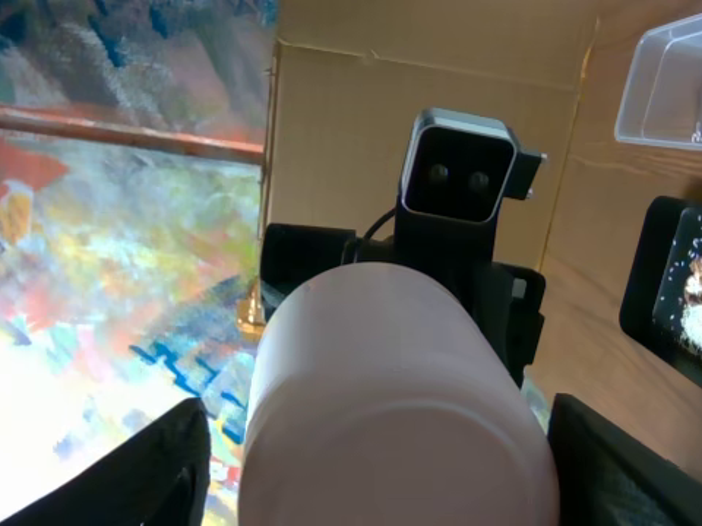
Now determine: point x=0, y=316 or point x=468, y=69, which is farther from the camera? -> point x=0, y=316
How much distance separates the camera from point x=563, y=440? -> 8.9 centimeters
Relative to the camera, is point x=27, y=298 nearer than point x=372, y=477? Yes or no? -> no
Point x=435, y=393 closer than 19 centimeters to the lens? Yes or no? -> yes
